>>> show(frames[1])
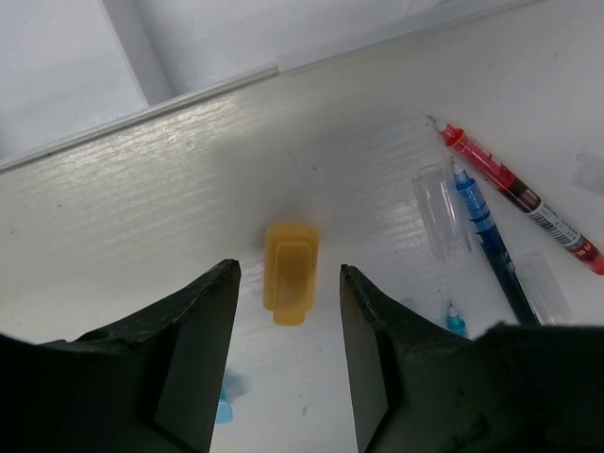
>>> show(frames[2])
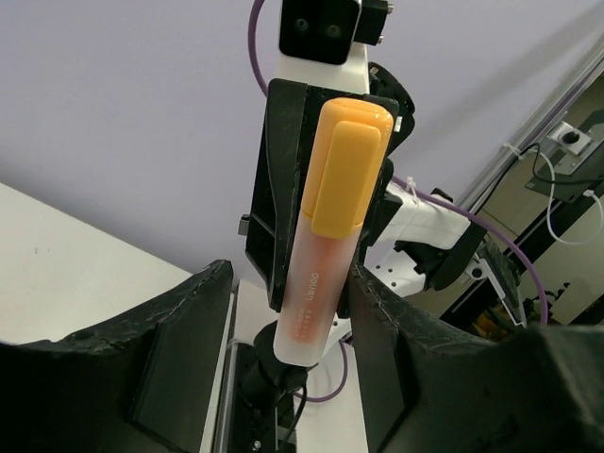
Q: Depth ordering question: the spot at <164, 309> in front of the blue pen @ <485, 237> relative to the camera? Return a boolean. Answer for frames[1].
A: true
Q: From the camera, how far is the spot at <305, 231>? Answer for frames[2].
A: 135 millimeters
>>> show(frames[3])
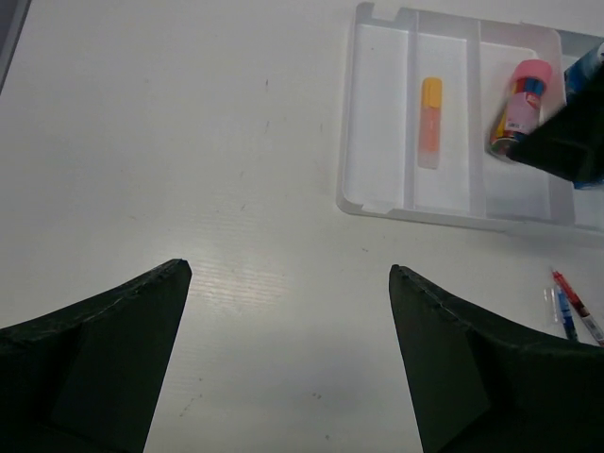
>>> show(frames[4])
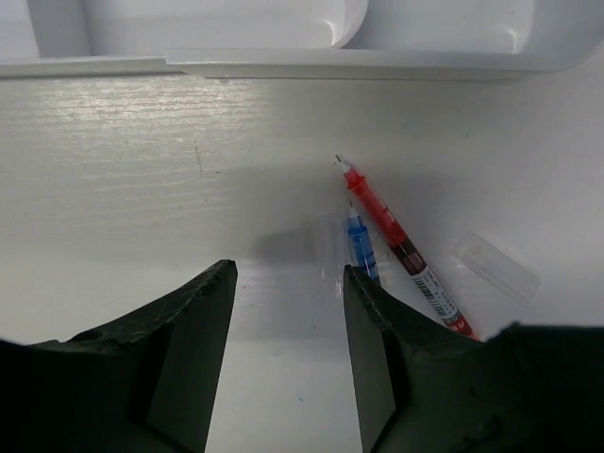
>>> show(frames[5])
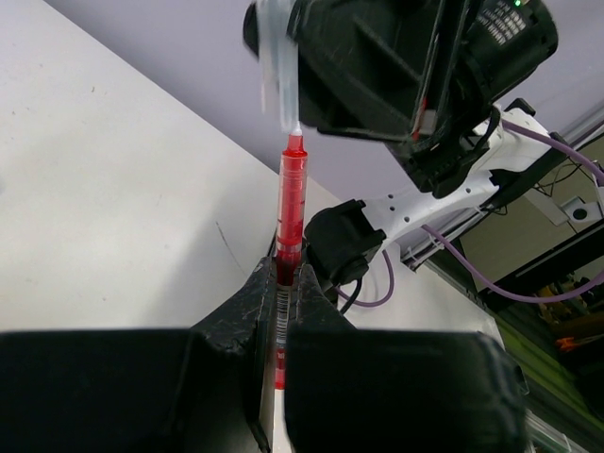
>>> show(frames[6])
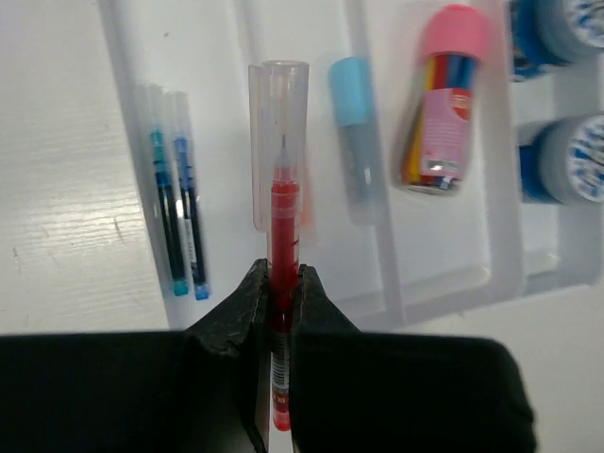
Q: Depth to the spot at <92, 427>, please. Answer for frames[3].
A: 85 millimeters
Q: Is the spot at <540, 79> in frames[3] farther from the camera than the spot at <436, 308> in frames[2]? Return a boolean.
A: false
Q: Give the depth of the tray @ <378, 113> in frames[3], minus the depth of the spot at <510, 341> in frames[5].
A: -2576 millimeters
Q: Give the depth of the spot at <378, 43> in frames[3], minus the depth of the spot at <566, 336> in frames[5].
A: -3263 millimeters
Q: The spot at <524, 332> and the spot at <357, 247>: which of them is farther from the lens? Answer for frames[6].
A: the spot at <524, 332>
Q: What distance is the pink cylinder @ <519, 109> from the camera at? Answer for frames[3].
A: 421 millimeters
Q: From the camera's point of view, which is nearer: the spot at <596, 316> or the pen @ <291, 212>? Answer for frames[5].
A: the pen @ <291, 212>
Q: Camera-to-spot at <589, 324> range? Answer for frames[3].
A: 411 millimeters
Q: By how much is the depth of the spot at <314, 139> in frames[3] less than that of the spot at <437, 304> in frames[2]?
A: 2843 millimeters
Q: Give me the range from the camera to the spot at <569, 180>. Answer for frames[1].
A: 171 millimeters
